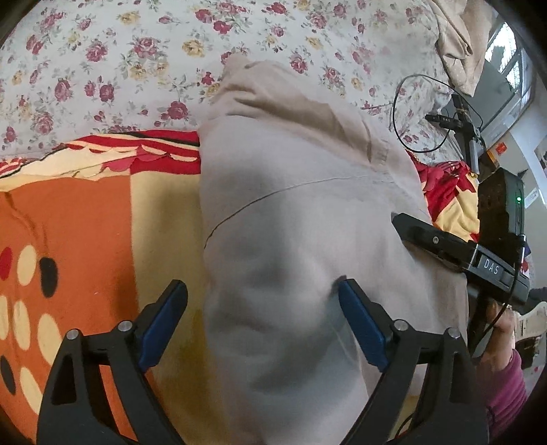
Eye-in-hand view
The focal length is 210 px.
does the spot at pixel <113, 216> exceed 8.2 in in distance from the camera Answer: No.
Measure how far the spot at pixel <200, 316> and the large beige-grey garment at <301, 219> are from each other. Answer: 3.7 in.
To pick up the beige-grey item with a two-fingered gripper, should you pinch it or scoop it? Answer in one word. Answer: Pinch
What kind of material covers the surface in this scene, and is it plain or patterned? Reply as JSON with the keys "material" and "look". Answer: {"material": "fabric", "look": "patterned"}
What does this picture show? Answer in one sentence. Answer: A beige-grey piece of fabric lies on top of patterned cloths, with two black gripper fingers at the bottom and another black hand-held device with a hand at the right.
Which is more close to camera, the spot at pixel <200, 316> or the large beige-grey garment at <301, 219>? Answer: The large beige-grey garment at <301, 219>.
